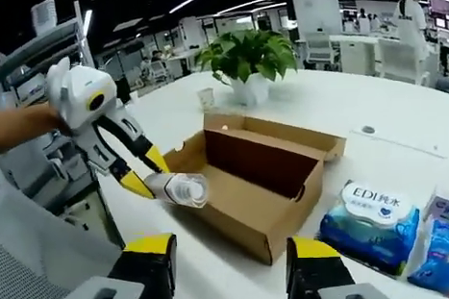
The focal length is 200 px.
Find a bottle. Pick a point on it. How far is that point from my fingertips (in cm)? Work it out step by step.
Where the fingertips would meet: pixel (249, 226), depth ≈ 12.8 cm
Bottle: pixel (178, 187), depth ≈ 19.3 cm
Forward = object depth − fingertip depth = 19.3 − 12.8 = 6.5 cm
Right of the fingertips ≈ -6.5 cm
Down from the fingertips ≈ -1.1 cm
Straight-line distance = √(forward² + right² + down²) = √(6.5² + (-6.5)² + (-1.1)²) = 9.3 cm
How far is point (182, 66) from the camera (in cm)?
580.0
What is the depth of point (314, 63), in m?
3.242
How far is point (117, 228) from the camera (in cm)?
37.1
